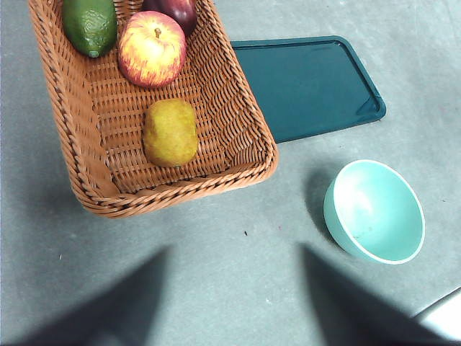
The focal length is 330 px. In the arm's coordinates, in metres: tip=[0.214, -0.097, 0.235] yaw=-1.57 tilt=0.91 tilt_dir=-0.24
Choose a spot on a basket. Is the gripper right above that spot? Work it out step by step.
Basket: pixel (73, 144)
Spot straight below the gripper: (170, 317)
Gap right in the picture ≈ -0.100 m
Gap up in the picture ≈ 0.123 m
Picture right, in the arm's axes = (cos(yaw), sin(yaw)) = (cos(-1.57), sin(-1.57)) = (0.001, -1.000)
Picture up, in the arm's axes = (-sin(yaw), cos(yaw)) = (1.000, 0.001)
Move = gap right × picture right + gap up × picture up = -0.100 × (0.001, -1.000) + 0.123 × (1.000, 0.001) = (0.123, 0.100) m
Goal = tip + move = (0.214, -0.097) + (0.123, 0.100) = (0.337, 0.003) m
Distance to move = √(0.123² + 0.100²) = 0.159 m
Lined up (within 0.02 m)? 0.159 ≥ 0.02, so no
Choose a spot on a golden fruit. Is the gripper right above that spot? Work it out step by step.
Golden fruit: pixel (171, 132)
Spot straight below the gripper: (170, 317)
Gap right in the picture ≈ -0.022 m
Gap up in the picture ≈ 0.156 m
Picture right, in the arm's axes = (cos(yaw), sin(yaw)) = (cos(-1.57), sin(-1.57)) = (0.001, -1.000)
Picture up, in the arm's axes = (-sin(yaw), cos(yaw)) = (1.000, 0.001)
Move = gap right × picture right + gap up × picture up = -0.022 × (0.001, -1.000) + 0.156 × (1.000, 0.001) = (0.156, 0.022) m
Goal = tip + move = (0.214, -0.097) + (0.156, 0.022) = (0.370, -0.075) m
Distance to move = √(0.156² + 0.022²) = 0.158 m
Lined up (within 0.02 m)? 0.158 ≥ 0.02, so no
